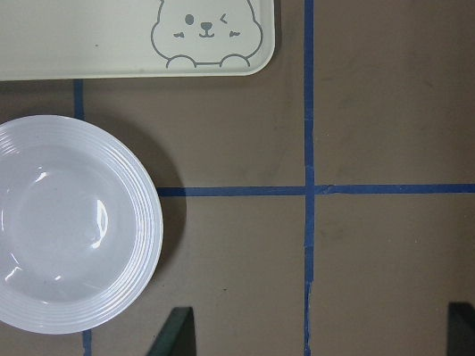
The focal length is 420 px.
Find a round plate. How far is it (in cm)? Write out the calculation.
Position in the image: (82, 218)
Opposite edges: (81, 121), (81, 330)
Size in the image = 330 − 121 = 209 px
True size ≈ 22.0 cm
Distance from the camera = focal length × true size / size in the image = 420 × 22.0 / 209 = 44.2 cm
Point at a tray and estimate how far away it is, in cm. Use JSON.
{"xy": [104, 12], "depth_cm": 43.3}
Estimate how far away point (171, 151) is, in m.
0.451
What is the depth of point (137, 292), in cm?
43.8
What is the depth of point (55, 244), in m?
0.449
